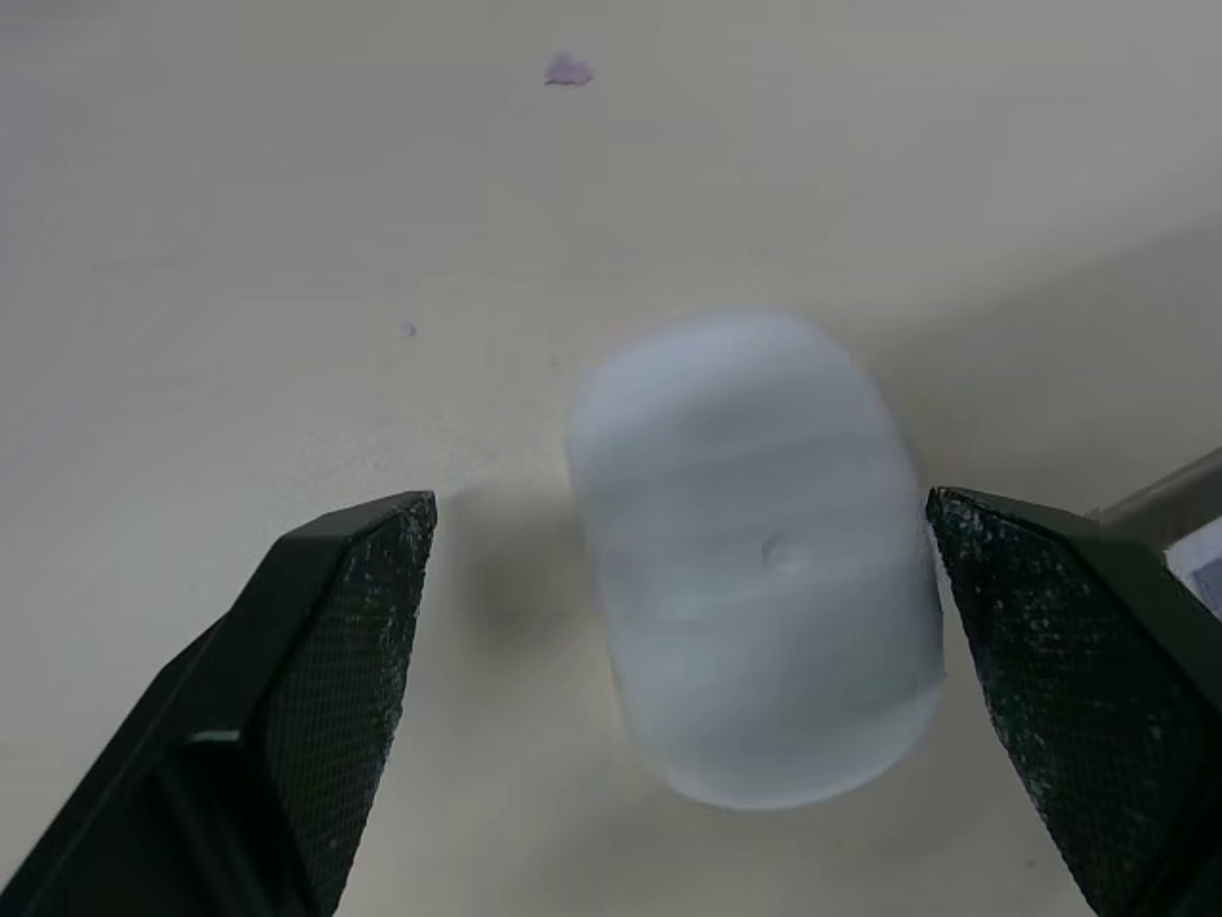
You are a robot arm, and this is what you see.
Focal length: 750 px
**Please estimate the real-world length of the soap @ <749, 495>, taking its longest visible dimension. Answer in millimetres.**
Around 72 mm.

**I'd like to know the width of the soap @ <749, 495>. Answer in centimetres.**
Around 4.2 cm.

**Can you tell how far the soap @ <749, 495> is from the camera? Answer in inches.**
Around 3.6 in.

